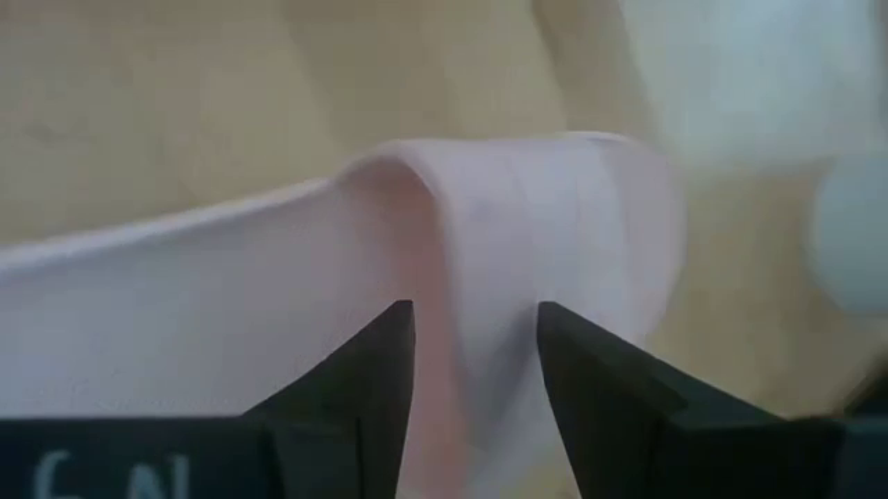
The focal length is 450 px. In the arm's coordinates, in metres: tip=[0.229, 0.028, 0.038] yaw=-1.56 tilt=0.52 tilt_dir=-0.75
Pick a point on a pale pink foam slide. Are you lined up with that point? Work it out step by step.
Pale pink foam slide: at (458, 264)
Going straight down, the gripper lands at: (465, 315)
Offset right in the picture ≈ -0.003 m
Offset up in the picture ≈ 0.013 m
Picture right, in the arm's axes = (cos(yaw), sin(yaw)) = (cos(-1.56), sin(-1.56)) = (0.011, -1.000)
Picture up, in the arm's axes = (-sin(yaw), cos(yaw)) = (1.000, 0.011)
Move = offset right × picture right + offset up × picture up = -0.003 × (0.011, -1.000) + 0.013 × (1.000, 0.011) = (0.013, 0.003) m
Target = tip + move = (0.229, 0.028) + (0.013, 0.003) = (0.242, 0.031) m
Length of the move = √(0.013² + 0.003²) = 0.013 m
Lined up (within 0.02 m)? 0.013 < 0.02, so yes
